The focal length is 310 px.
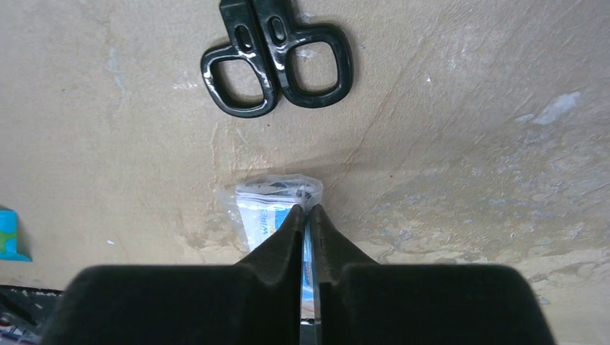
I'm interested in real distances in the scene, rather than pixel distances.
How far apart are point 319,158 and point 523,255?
133mm

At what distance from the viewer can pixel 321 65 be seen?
0.124m

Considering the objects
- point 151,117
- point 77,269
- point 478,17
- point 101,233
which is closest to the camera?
point 478,17

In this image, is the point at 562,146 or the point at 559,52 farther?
the point at 562,146

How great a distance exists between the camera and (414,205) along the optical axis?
167mm

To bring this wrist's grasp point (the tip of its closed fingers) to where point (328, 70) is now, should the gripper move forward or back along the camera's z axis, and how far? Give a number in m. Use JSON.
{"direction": "back", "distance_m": 0.025}

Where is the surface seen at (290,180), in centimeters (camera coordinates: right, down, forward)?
(-1.1, 0.2, 16.5)

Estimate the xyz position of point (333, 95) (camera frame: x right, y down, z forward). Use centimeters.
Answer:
(0.9, -3.3, 12.7)

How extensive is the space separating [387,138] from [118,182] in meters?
0.167

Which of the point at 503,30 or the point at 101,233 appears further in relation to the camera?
the point at 101,233

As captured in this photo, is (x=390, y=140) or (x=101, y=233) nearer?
(x=390, y=140)

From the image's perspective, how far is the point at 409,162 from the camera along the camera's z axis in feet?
0.489

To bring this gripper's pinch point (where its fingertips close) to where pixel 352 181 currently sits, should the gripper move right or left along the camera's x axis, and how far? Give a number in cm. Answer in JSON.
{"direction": "right", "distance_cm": 2.3}

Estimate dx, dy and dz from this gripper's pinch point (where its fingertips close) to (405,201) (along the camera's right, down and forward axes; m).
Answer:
(0.052, -0.002, 0.017)

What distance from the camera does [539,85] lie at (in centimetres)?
11.6

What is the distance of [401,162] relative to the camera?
0.150 meters

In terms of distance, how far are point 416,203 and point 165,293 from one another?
151 mm

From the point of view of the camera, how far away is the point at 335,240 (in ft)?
0.319

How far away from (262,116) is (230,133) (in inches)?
0.83

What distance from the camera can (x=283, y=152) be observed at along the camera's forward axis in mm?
157

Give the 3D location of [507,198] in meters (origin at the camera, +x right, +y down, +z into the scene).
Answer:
(0.097, 0.010, 0.154)

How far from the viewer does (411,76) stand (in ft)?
0.399

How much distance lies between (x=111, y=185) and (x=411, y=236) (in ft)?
0.626

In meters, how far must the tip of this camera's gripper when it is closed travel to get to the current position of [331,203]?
0.029

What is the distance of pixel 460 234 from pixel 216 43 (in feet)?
0.521

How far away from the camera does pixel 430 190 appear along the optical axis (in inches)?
6.24

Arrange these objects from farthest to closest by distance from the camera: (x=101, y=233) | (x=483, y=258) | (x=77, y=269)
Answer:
1. (x=77, y=269)
2. (x=101, y=233)
3. (x=483, y=258)
